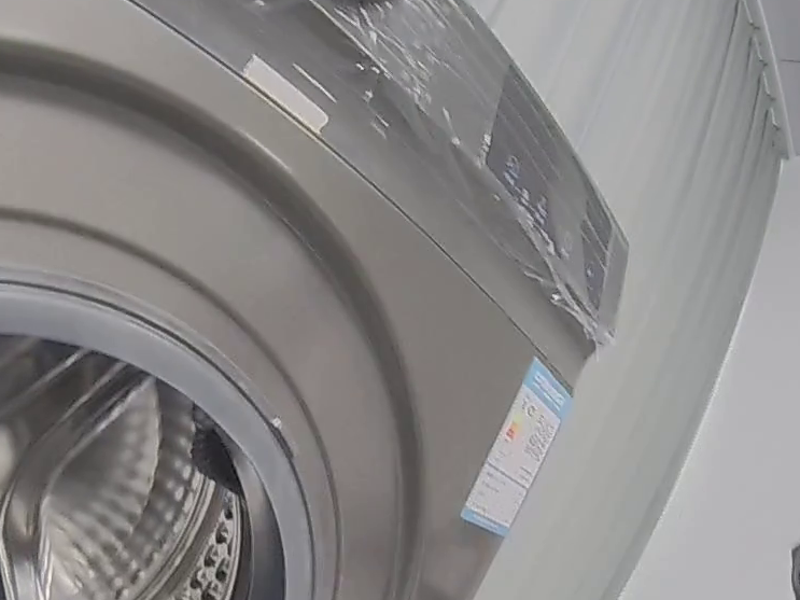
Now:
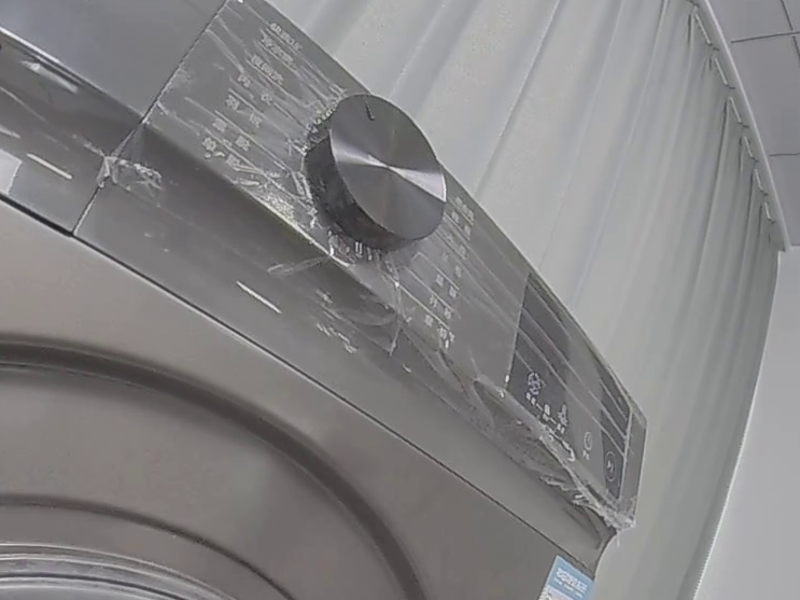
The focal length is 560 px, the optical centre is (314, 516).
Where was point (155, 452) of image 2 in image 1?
[131, 173]
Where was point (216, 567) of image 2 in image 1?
[190, 301]
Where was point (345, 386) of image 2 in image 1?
[322, 126]
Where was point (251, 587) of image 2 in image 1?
[225, 328]
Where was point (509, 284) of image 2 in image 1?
[489, 67]
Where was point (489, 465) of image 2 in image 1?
[468, 240]
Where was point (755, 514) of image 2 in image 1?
[738, 415]
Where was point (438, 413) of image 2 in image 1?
[417, 173]
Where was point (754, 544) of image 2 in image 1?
[735, 444]
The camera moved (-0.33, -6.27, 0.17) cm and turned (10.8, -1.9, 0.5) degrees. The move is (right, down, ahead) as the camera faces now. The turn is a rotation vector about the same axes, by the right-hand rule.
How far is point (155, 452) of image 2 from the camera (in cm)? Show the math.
Same point in image 1: (131, 173)
Lens distortion: too large to triangulate
Estimated depth ≈ 19.1 cm
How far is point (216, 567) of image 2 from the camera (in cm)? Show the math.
Same point in image 1: (190, 301)
Lens distortion: too large to triangulate
Estimated depth ≈ 21.7 cm
